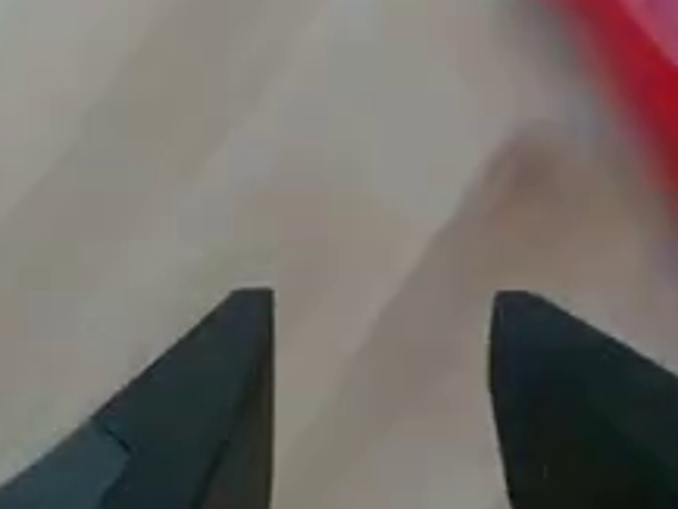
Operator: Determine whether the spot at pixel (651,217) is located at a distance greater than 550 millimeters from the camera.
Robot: nope
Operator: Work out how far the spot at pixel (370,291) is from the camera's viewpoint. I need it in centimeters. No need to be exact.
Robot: 23 centimeters
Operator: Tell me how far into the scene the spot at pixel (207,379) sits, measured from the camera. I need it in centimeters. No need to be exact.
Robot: 8 centimeters
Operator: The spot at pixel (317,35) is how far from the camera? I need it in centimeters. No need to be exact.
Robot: 25 centimeters
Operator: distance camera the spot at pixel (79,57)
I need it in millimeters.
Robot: 231 millimeters
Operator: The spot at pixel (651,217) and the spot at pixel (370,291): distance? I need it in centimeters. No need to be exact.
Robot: 7 centimeters
